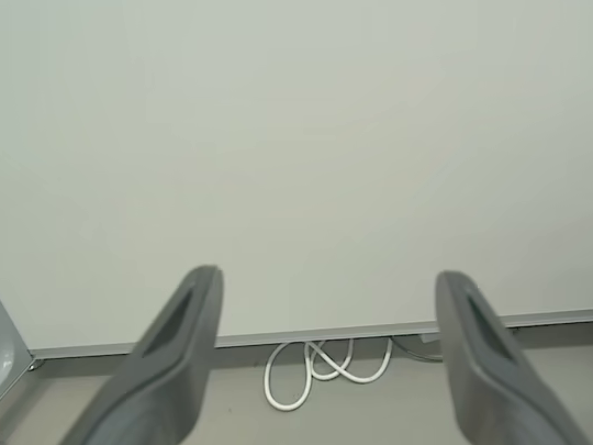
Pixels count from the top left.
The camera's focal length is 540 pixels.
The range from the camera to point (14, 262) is 81.8 centimetres.
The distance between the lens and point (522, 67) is 57.8 centimetres.
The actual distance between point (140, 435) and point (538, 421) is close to 5.5 centimetres.
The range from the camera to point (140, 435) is 7.3 centimetres.
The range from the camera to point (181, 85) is 65.3 centimetres.
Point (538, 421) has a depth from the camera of 7.0 centimetres.
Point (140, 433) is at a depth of 7.3 centimetres.
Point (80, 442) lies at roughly 7.0 centimetres from the camera.
